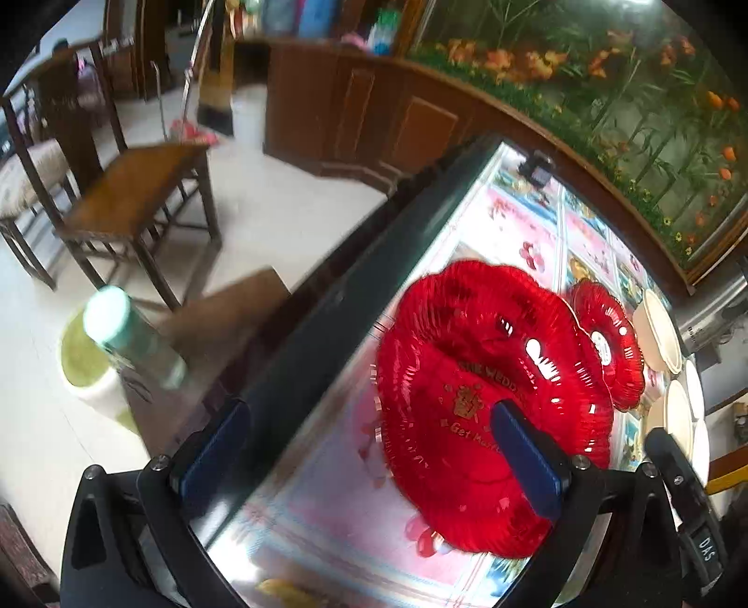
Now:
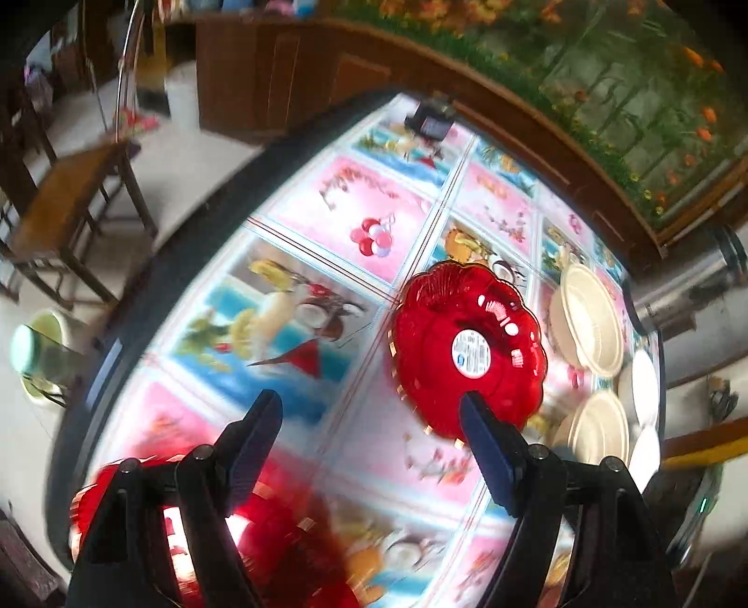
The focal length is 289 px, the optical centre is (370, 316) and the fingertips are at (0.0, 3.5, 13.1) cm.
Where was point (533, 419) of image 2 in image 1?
[638, 403]
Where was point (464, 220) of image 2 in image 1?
[575, 252]
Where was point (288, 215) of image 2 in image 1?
[474, 228]
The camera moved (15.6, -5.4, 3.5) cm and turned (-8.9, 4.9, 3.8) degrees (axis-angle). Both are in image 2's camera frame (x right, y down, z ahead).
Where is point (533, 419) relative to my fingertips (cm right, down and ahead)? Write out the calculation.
Match in image 1: (638, 403)
Lens distortion: too large to triangulate
Depth by eye ≈ 24.0 cm
Right of the camera ≈ 16.1 cm
Down from the camera ≈ 10.2 cm
From the fingertips = (right, down, depth) - fingertips = (16.1, 10.2, 24.0) - (0.0, 3.5, 13.1) = (16.1, 6.7, 10.9) cm
Between the fingers? no
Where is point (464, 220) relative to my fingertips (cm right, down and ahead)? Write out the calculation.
Match in image 1: (575, 252)
Lens distortion: too large to triangulate
Depth by eye ≈ 30.9 cm
Right of the camera ≈ 10.9 cm
Down from the camera ≈ -11.2 cm
From the fingertips = (right, down, depth) - fingertips = (10.9, -11.2, 30.9) - (0.0, 3.5, 13.1) = (10.9, -14.7, 17.8) cm
Between the fingers? no
